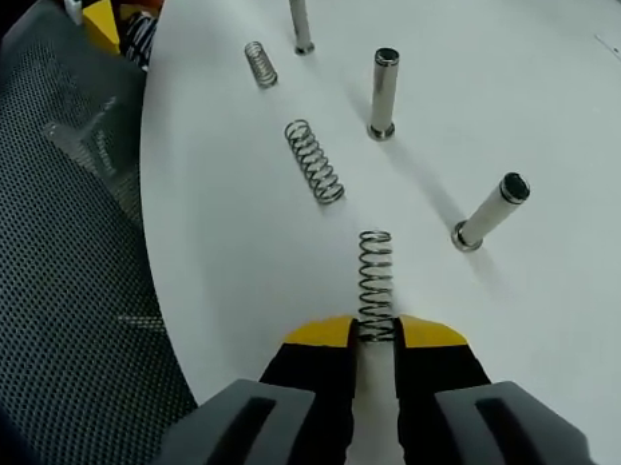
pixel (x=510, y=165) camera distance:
14 centimeters.
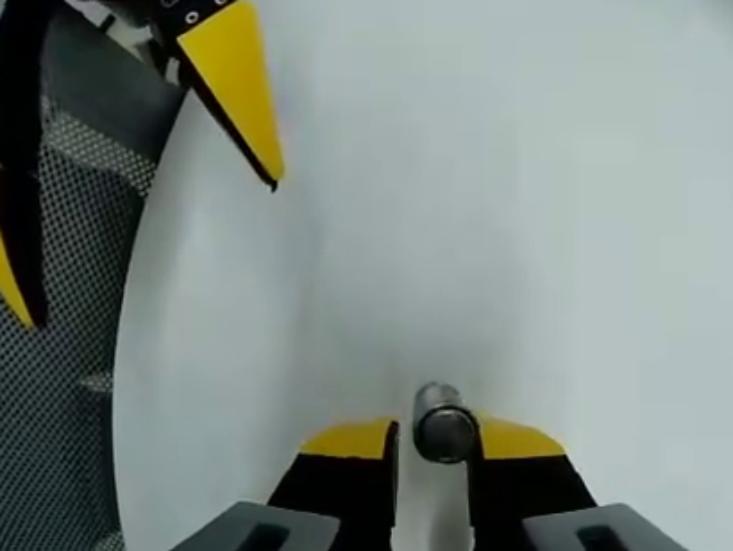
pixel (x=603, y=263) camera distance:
13 centimeters.
